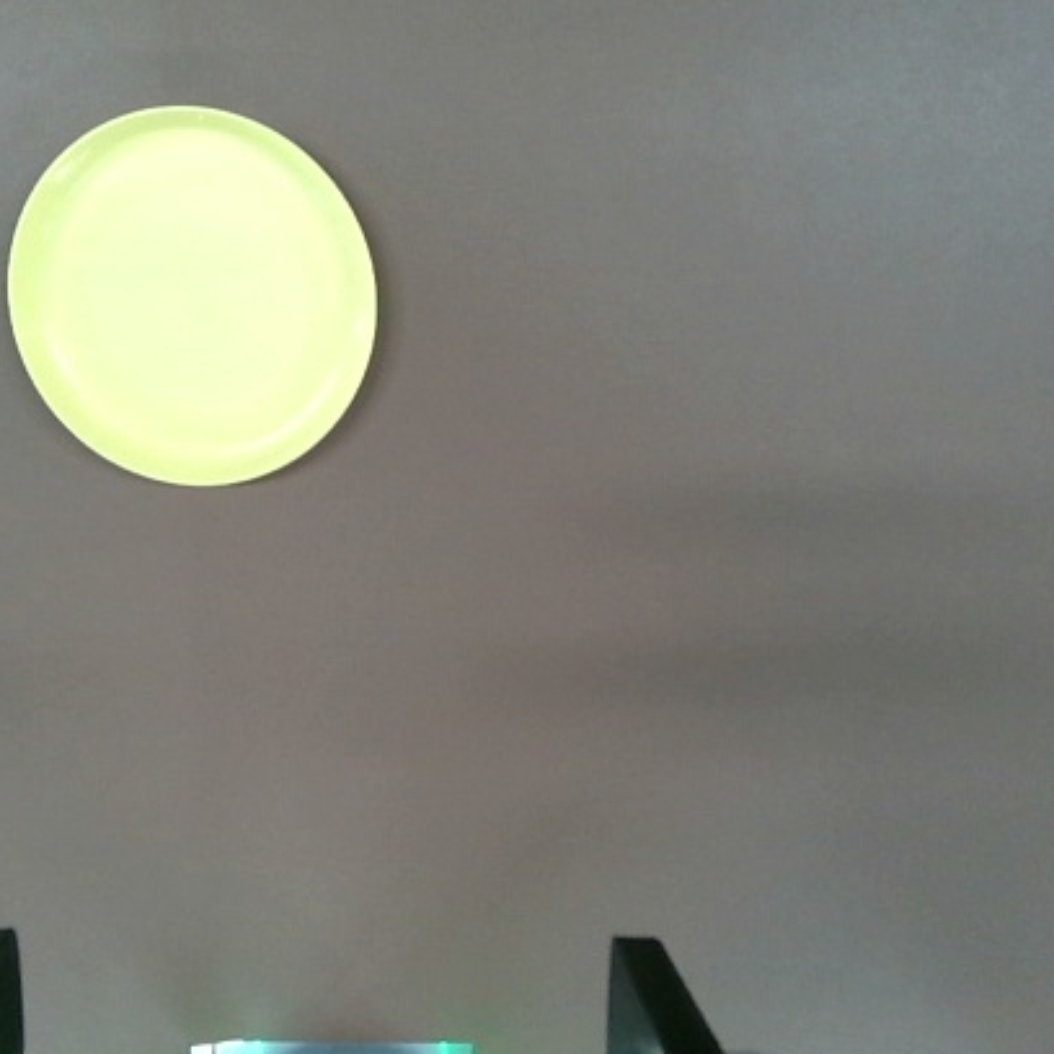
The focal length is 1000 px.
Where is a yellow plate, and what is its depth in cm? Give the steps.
Pixel: (192, 298)
Opposite edges: (192, 109), (192, 484)
Size in pixels = 484 - 109 = 375 px
Real size ~ 18.4 cm
Distance from the camera = focal length * real size / size in pixels = 1000 * 18.4 / 375 = 49.1 cm
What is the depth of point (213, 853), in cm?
61.9
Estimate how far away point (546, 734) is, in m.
0.597
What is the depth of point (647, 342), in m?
0.525
